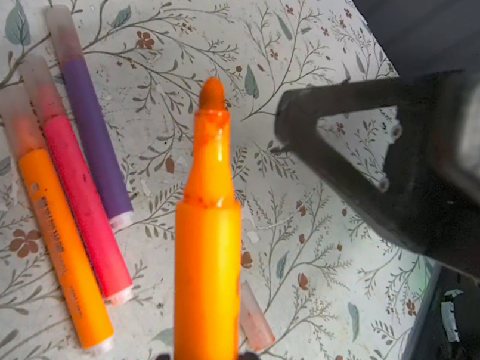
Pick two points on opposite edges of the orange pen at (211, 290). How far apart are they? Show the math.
Physical span ≈ 1.3 cm
Edges: (174, 290), (239, 291)
Span in pixels = sqrt((239 - 174)^2 + (291 - 290)^2) = 65 px
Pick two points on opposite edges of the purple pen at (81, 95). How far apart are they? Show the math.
Physical span ≈ 13.4 cm
Edges: (53, 7), (123, 227)
Span in pixels = sqrt((123 - 53)^2 + (227 - 7)^2) = 231 px
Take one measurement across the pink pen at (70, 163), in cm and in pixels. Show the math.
Physical span ≈ 13.7 cm
Edges: (30, 55), (123, 303)
Span in pixels = sqrt((123 - 30)^2 + (303 - 55)^2) = 265 px
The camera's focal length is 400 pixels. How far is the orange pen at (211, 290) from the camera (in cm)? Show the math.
Distance from the camera = focal length * physical span / span in pixels = 400 * 1.3 / 65 = 8.0 cm
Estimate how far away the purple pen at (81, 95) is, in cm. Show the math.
Distance from the camera = focal length * physical span / span in pixels = 400 * 13.4 / 231 = 23.2 cm
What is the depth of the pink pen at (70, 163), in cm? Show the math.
Distance from the camera = focal length * physical span / span in pixels = 400 * 13.7 / 265 = 20.7 cm
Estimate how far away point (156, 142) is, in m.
0.269
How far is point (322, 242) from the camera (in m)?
0.333
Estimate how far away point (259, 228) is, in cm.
29.4
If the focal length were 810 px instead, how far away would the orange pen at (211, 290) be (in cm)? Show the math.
Distance from the camera = focal length * physical span / span in pixels = 810 * 1.3 / 65 = 16.2 cm
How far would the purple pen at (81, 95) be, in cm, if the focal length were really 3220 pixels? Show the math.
Distance from the camera = focal length * physical span / span in pixels = 3220 * 13.4 / 231 = 186.8 cm
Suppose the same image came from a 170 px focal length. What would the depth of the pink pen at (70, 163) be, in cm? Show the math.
Distance from the camera = focal length * physical span / span in pixels = 170 * 13.7 / 265 = 8.8 cm
